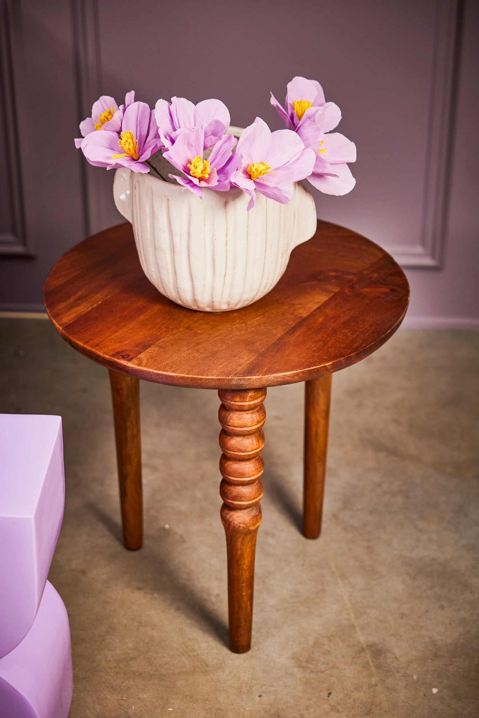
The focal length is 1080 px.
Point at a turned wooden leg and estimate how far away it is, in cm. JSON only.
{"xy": [242, 501], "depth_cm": 121.4}
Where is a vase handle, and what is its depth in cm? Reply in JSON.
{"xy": [304, 215], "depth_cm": 122.1}
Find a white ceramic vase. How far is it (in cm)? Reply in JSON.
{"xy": [211, 239], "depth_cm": 113.7}
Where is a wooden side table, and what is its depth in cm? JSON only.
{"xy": [230, 362], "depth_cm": 112.8}
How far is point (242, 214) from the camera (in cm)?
113.0
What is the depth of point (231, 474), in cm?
119.8
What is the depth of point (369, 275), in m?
1.311
